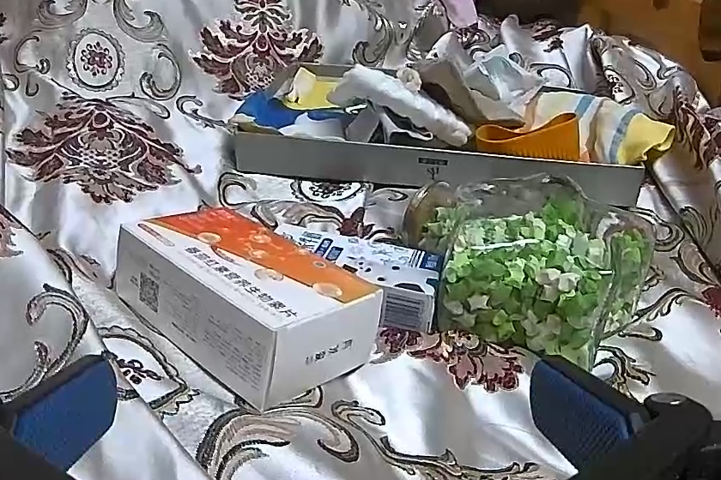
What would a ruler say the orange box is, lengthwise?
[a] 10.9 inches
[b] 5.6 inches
[b]
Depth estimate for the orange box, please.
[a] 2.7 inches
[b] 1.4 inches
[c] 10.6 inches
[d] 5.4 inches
[c]
